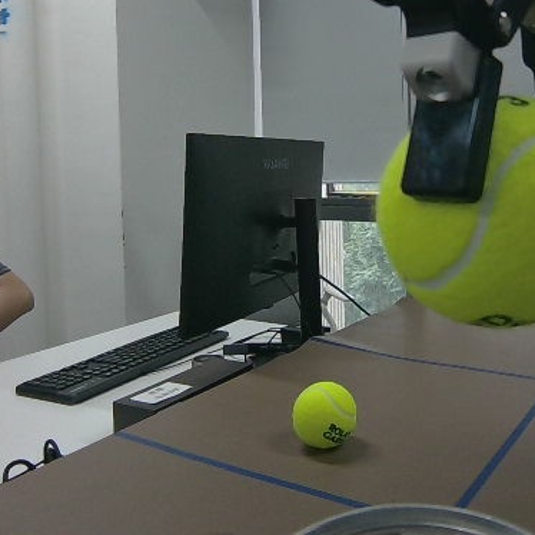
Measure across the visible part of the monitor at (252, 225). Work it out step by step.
True size ≈ 31.7 cm
Opposite edges: (250, 313), (256, 137)
Apparent size = √((256 − 250)² + (313 − 137)²) = 176 px
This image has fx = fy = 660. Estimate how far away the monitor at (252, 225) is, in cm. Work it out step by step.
Distance from the camera = focal length × true size / apparent size = 660 × 31.7 / 176 = 118.9 cm
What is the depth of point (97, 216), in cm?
241.7
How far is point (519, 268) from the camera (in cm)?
17.0
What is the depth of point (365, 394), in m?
0.865
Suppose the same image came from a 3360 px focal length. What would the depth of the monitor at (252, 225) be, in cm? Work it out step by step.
Distance from the camera = focal length × true size / apparent size = 3360 × 31.7 / 176 = 605.2 cm
